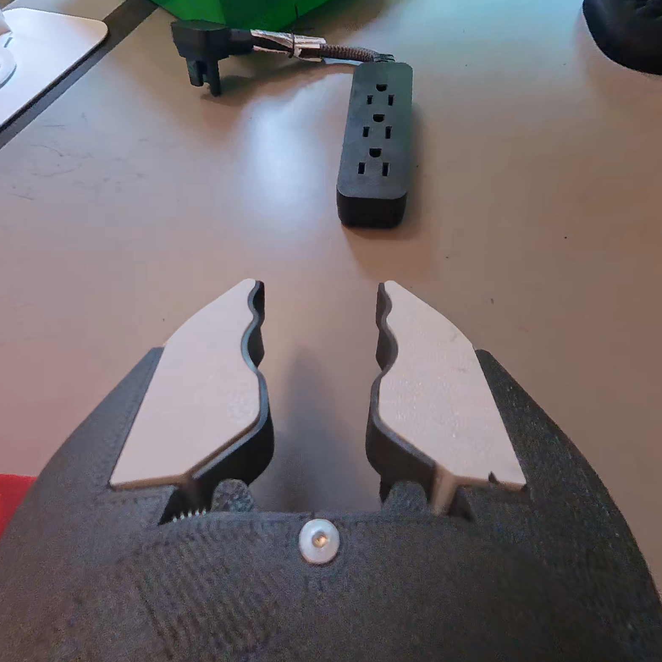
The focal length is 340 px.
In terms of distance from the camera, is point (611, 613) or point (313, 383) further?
point (313, 383)

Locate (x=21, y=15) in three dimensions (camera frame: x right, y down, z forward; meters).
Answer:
(-0.327, -0.333, 0.328)

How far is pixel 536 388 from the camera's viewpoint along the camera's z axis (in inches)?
6.14

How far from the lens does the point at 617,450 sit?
0.14 meters

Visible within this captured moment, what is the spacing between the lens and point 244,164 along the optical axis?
0.735 ft

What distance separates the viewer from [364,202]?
17.5 cm

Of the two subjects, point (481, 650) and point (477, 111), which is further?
point (477, 111)

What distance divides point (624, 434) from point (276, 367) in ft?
0.50

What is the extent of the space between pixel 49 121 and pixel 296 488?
33.9 centimetres

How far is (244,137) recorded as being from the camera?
23.4 cm

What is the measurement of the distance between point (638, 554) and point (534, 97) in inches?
10.60

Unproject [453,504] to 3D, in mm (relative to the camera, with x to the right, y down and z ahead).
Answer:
(22, 32, 66)

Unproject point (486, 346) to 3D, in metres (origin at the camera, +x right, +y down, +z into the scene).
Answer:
(0.073, 0.007, 0.165)

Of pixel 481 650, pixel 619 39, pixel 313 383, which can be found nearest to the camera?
pixel 481 650

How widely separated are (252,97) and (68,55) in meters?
0.20

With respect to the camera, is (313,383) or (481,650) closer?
(481,650)

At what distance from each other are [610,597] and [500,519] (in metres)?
0.01

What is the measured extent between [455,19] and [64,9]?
40.0 centimetres

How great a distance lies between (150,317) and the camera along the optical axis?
0.608ft

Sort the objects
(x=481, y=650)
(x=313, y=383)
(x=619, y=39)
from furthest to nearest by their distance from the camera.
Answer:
(x=619, y=39) > (x=313, y=383) > (x=481, y=650)

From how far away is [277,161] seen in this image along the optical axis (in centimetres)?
22.2

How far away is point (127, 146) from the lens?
241 millimetres

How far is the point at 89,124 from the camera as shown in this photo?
10.01 inches
